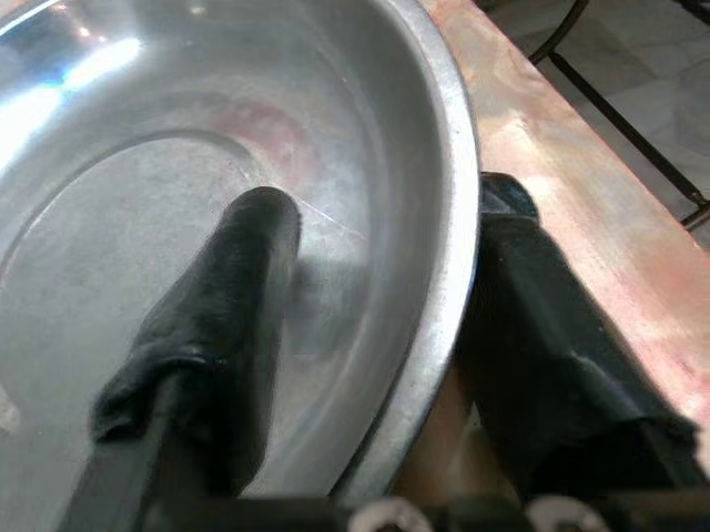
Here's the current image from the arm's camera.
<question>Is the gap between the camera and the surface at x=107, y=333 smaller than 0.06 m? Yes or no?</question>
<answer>No</answer>
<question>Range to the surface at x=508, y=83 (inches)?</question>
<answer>Looks like 4.9 in.</answer>
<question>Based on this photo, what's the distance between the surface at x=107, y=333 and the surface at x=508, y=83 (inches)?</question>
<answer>Best guess: 5.1 in.</answer>
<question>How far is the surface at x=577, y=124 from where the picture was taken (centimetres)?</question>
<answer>About 11.6 cm.</answer>
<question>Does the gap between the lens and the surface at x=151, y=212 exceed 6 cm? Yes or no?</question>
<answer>Yes</answer>
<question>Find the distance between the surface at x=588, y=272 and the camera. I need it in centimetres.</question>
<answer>About 9.6 cm.</answer>
